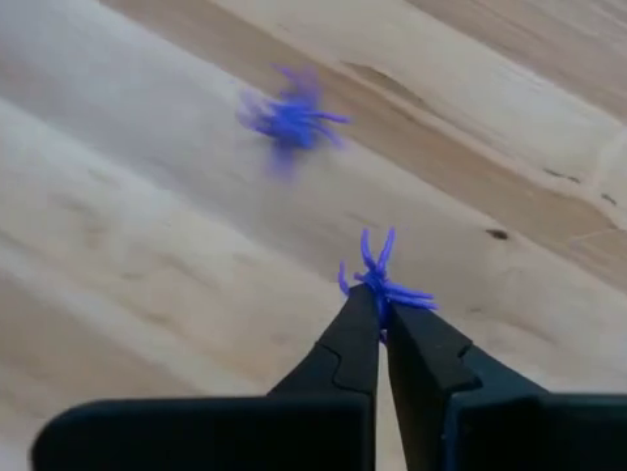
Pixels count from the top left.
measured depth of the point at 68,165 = 15 centimetres
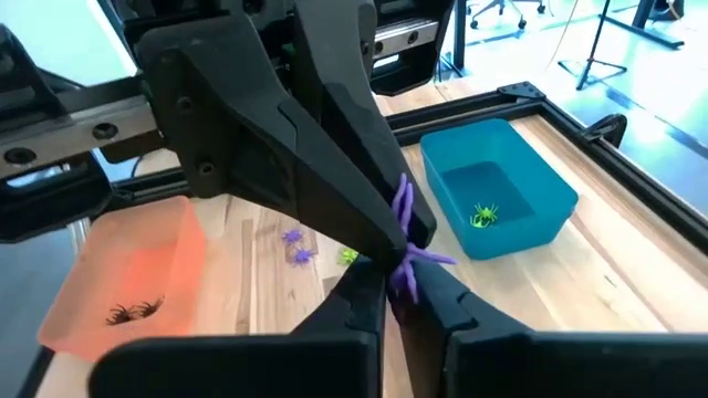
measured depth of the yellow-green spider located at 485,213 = 46 centimetres
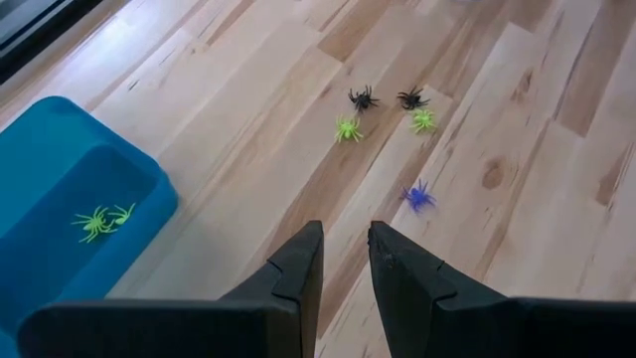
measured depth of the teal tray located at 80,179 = 30 centimetres
